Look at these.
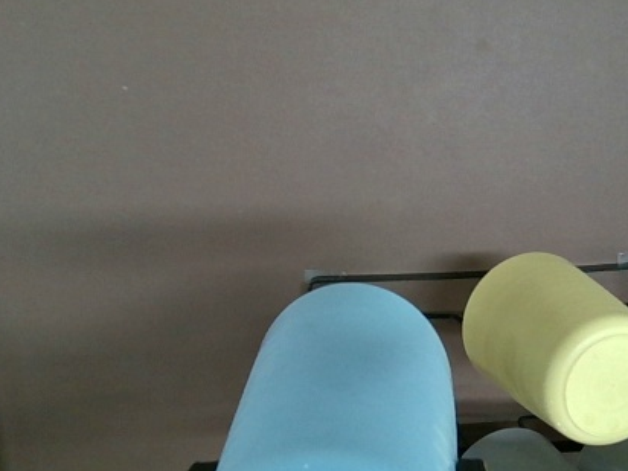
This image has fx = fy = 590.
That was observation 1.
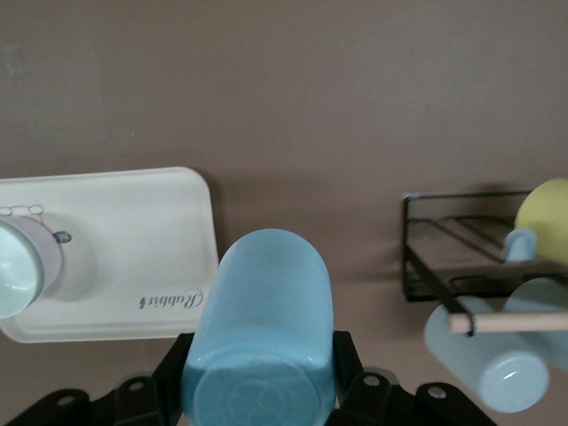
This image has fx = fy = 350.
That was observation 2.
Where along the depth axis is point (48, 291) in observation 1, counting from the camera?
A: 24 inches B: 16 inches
B
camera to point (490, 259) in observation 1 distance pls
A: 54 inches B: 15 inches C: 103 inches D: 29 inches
B
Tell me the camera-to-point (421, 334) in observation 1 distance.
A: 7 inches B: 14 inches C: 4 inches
A
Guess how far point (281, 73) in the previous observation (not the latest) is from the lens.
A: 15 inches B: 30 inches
A
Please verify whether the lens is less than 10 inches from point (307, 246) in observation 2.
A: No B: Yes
B
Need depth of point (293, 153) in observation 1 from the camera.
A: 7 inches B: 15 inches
B
